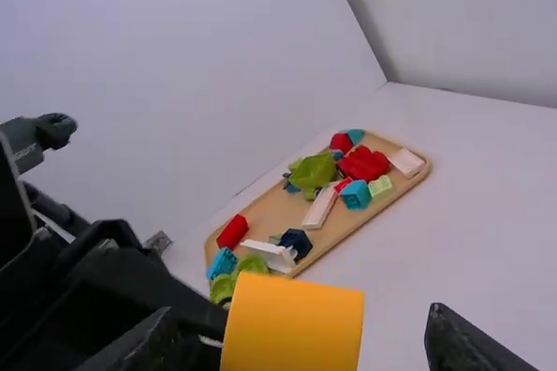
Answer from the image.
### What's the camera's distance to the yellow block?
Approximately 0.084 m

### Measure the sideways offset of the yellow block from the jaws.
0.003 m to the left

